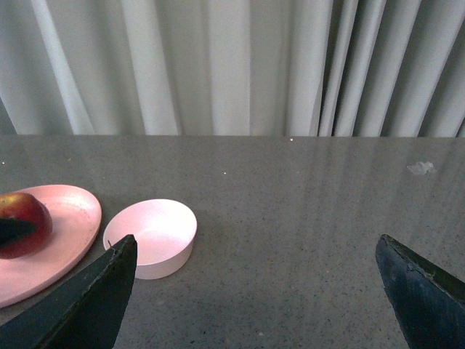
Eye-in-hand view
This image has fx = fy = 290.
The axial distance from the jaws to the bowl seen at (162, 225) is 0.268m.
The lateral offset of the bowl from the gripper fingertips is 0.116m left.
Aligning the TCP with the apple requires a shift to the left.
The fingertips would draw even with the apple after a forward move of 0.235m.
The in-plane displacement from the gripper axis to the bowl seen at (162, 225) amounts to 0.116m left and 0.212m down.
